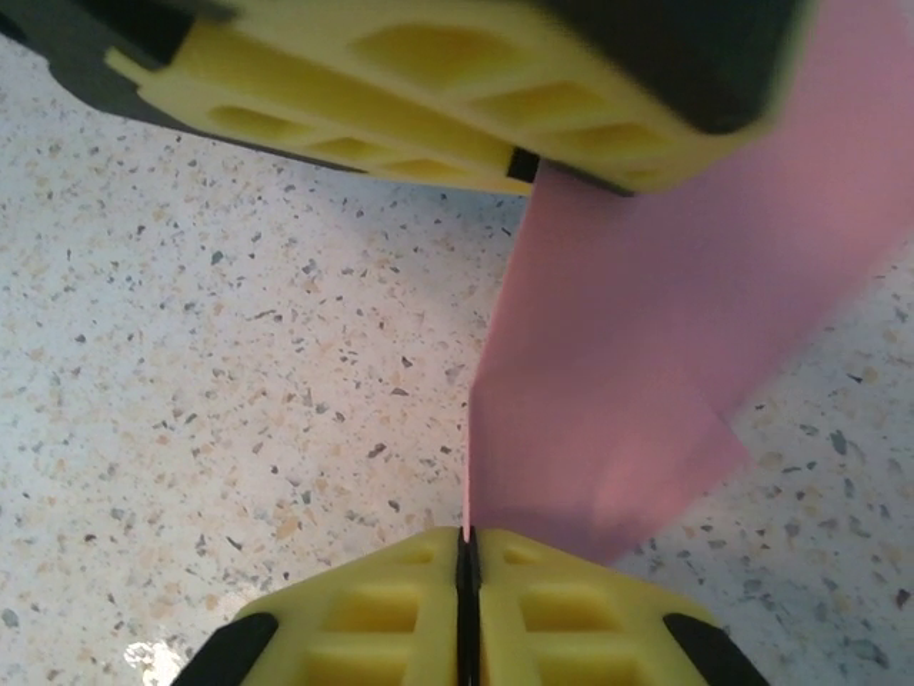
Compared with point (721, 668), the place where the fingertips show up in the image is higher.
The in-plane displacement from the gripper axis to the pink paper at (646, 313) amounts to 4.1 cm to the right and 2.3 cm up.
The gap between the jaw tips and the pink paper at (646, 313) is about 6.9 cm.
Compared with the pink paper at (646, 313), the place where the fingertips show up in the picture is lower.
